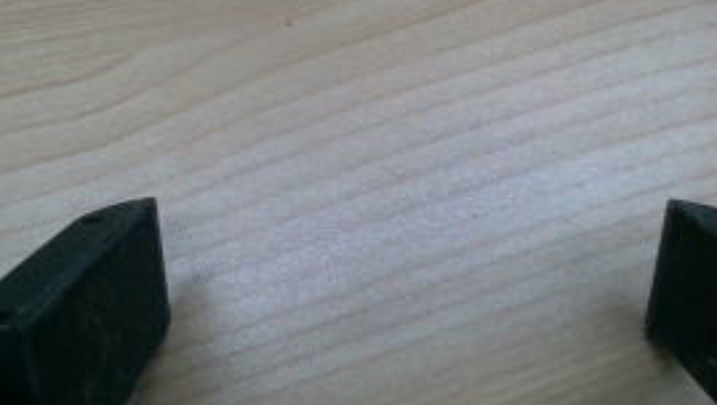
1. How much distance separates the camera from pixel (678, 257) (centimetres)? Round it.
About 8 cm from the camera.
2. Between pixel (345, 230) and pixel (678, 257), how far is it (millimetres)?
Just about 55 mm.
